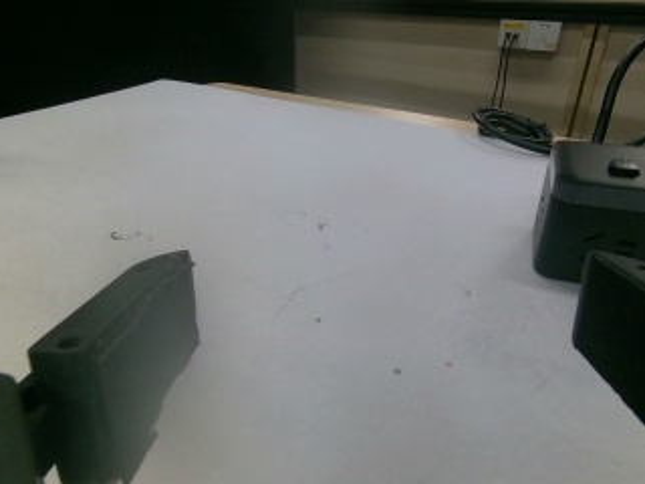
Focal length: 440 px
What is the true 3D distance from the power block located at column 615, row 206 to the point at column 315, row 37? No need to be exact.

roughly 166 centimeters

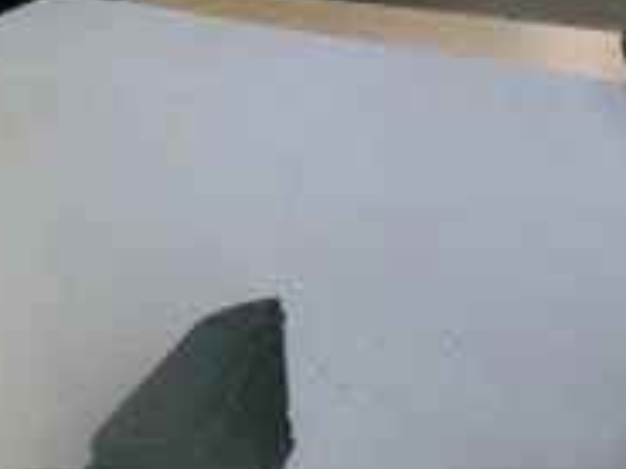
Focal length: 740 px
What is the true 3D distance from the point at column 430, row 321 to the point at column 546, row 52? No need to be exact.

roughly 25 centimeters

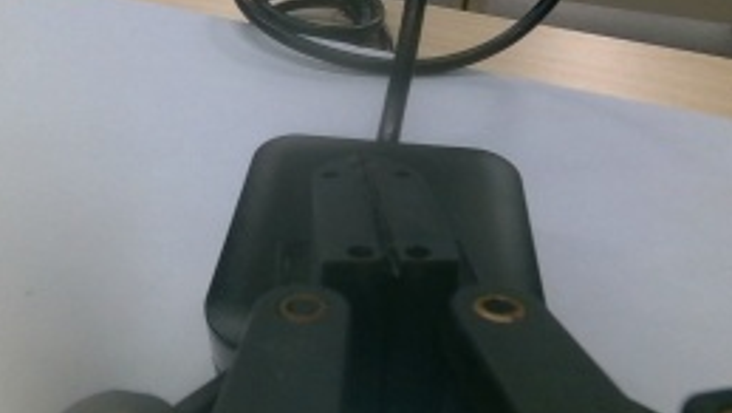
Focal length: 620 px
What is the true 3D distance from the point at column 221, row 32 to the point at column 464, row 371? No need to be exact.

roughly 26 centimeters

